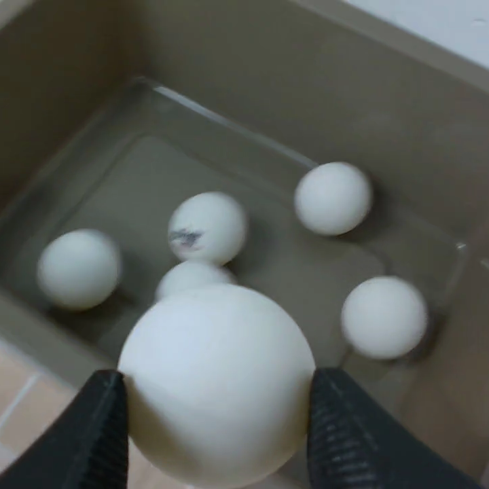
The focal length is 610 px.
Operator: Judging by the image, which way, down or up, should the plain ball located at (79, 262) go to reach the smooth plastic box located at (100, 107)? Return JSON.
Robot: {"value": "up"}
Operator: Is the measured width of the plain ball above 60 mm? Return JSON.
Robot: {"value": false}
